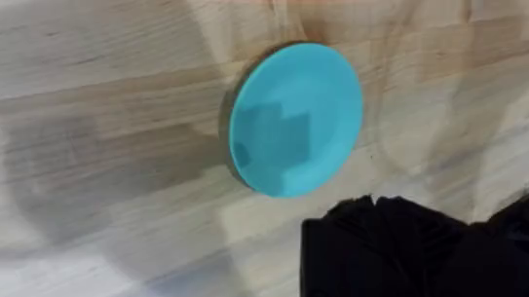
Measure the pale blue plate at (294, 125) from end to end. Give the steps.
Real size: about 11.2 cm
Endpoints: (264, 192), (327, 47)
Size in pixels = sqrt((327 - 264)^2 + (192 - 47)^2) = 158 px
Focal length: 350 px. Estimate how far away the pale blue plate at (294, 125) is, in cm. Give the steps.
Distance from the camera = focal length * real size / size in pixels = 350 * 11.2 / 158 = 24.8 cm
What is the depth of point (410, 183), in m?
0.383
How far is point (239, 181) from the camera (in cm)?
25.8
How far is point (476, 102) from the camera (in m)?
0.389
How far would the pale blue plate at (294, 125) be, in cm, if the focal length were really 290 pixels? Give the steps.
Distance from the camera = focal length * real size / size in pixels = 290 * 11.2 / 158 = 20.6 cm
